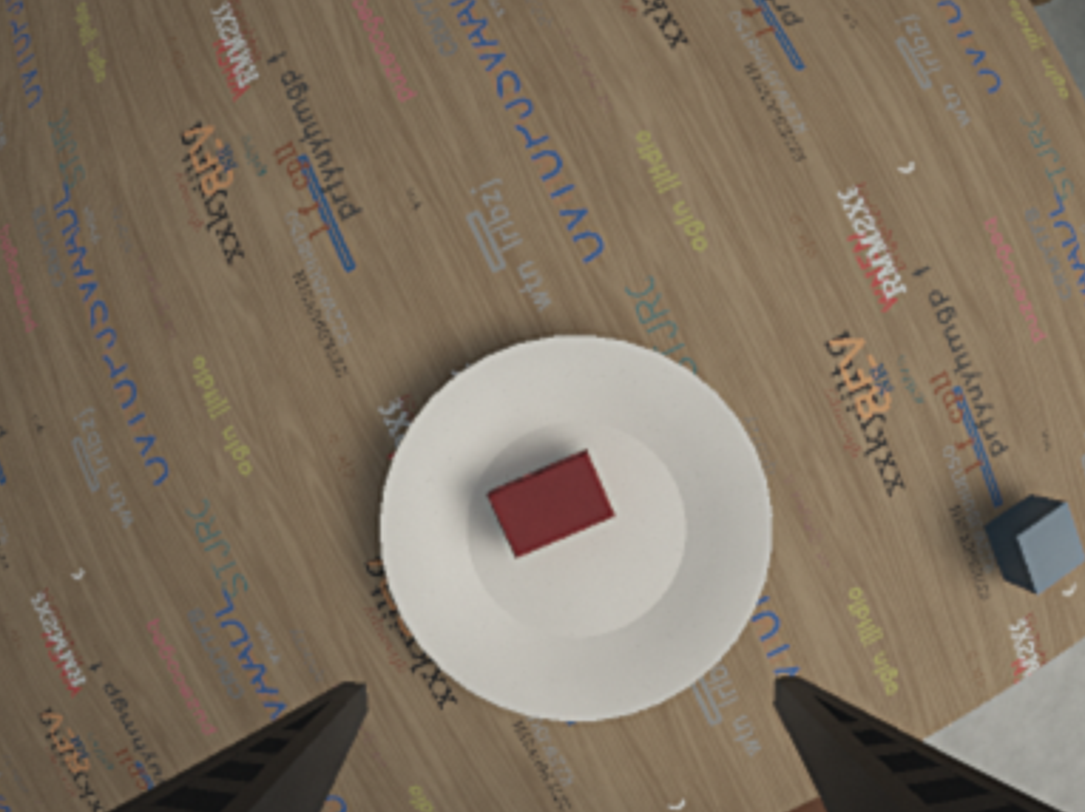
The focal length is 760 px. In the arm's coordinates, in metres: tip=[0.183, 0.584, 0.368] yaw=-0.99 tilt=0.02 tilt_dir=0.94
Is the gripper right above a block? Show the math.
Block: pixel (552, 503)
Going straight down, the gripper lands at: (572, 490)
Gap right in the image ≈ -0.010 m
Gap up in the image ≈ -0.006 m
Image right, in the arm's axes = (cos(yaw), sin(yaw)) = (cos(-0.99), sin(-0.99)) = (0.549, -0.836)
Image up, in the arm's axes = (-sin(yaw), cos(yaw)) = (0.836, 0.549)
Move = gap right × image right + gap up × image up = -0.010 × (0.549, -0.836) + (-0.006) × (0.836, 0.549) = (-0.011, 0.005) m
New position = tip + move = (0.183, 0.584) + (-0.011, 0.005) = (0.172, 0.589) m
Distance to move = √((-0.011)² + 0.005²) = 0.012 m
Lined up (within 0.02 m)? 0.012 < 0.02, so yes
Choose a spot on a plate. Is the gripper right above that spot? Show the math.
Plate: pixel (597, 586)
Going straight down, the gripper lands at: (572, 490)
Gap right in the image ≈ 0.015 m
Gap up in the image ≈ -0.060 m
Image right, in the arm's axes = (cos(yaw), sin(yaw)) = (cos(-0.99), sin(-0.99)) = (0.549, -0.836)
Image up, in the arm's axes = (-sin(yaw), cos(yaw)) = (0.836, 0.549)
Move = gap right × image right + gap up × image up = 0.015 × (0.549, -0.836) + (-0.060) × (0.836, 0.549) = (-0.042, -0.045) m
New position = tip + move = (0.183, 0.584) + (-0.042, -0.045) = (0.141, 0.539) m
Distance to move = √((-0.042)² + (-0.045)²) = 0.062 m
Lined up (within 0.02 m)? 0.062 ≥ 0.02, so no
